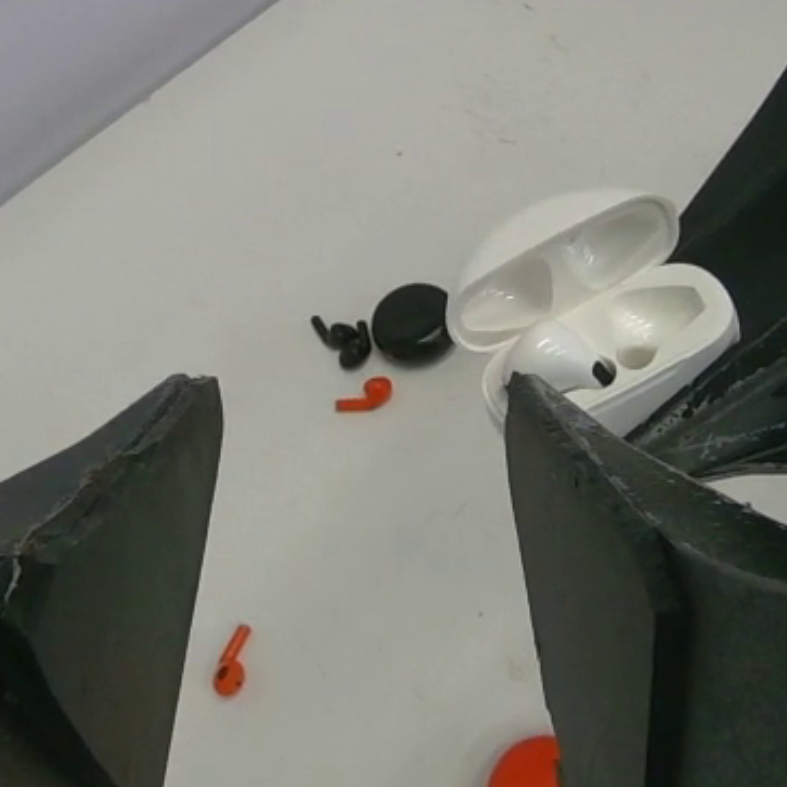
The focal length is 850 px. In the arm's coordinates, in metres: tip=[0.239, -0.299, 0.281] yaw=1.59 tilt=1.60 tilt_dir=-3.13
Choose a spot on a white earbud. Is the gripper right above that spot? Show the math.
White earbud: at (552, 351)
Spot straight below the gripper: (493, 751)
Gap right in the picture: about 0.034 m
Gap up in the picture: about 0.007 m
Picture right, in the arm's axes = (cos(yaw), sin(yaw)) = (cos(1.59), sin(1.59)) = (-0.019, 1.000)
Picture up, in the arm's axes = (-sin(yaw), cos(yaw)) = (-1.000, -0.019)
Move = gap right * picture right + gap up * picture up = 0.034 * (-0.019, 1.000) + 0.007 * (-1.000, -0.019) = (-0.008, 0.034) m
Target = tip + move = (0.239, -0.299) + (-0.008, 0.034) = (0.231, -0.265) m
Length of the move = sqrt((-0.008)^2 + 0.034^2) = 0.035 m
Lined up (within 0.02 m)? 0.035 >= 0.02, so no
